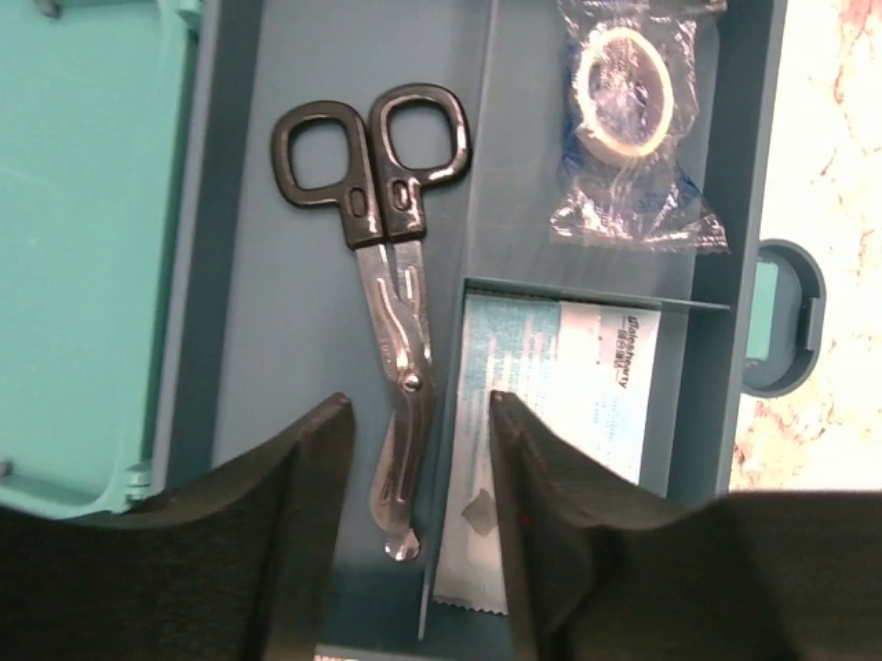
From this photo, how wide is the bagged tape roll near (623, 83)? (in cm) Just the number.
2.9
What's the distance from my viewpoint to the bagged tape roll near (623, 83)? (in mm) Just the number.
161
